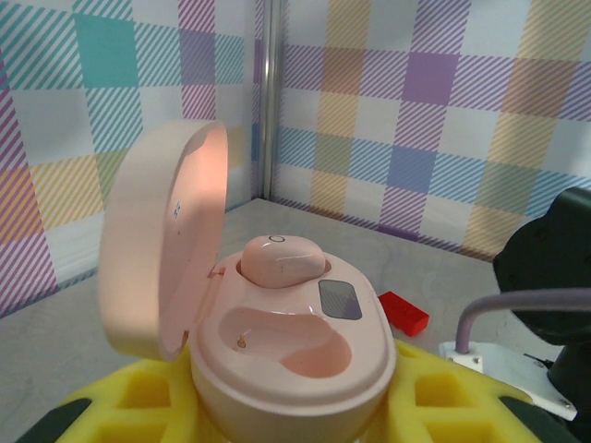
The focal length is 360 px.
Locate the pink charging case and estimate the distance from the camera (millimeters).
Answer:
[277,364], 59 millimeters

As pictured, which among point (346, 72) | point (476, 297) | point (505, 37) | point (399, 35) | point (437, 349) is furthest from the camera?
point (346, 72)

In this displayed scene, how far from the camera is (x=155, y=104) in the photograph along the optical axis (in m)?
0.583

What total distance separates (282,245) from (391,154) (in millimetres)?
719

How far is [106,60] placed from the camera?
0.494 meters

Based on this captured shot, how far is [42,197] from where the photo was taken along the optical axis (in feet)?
1.516

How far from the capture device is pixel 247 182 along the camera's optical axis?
0.875 metres

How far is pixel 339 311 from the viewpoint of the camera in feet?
0.245

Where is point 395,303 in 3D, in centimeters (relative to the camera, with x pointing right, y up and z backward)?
(13.9, -10.6, -47.7)

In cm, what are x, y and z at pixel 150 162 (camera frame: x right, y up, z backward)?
(-2.2, 0.9, -5.7)

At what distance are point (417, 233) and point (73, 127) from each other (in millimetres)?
657

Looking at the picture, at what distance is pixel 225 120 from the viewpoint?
29.33 inches

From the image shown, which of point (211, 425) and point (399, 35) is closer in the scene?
point (211, 425)

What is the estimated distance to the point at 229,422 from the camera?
2.27 inches

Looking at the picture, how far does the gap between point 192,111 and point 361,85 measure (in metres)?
0.344

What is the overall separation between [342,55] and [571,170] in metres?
0.469

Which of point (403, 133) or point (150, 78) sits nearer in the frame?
point (150, 78)

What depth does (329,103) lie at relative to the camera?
0.788m
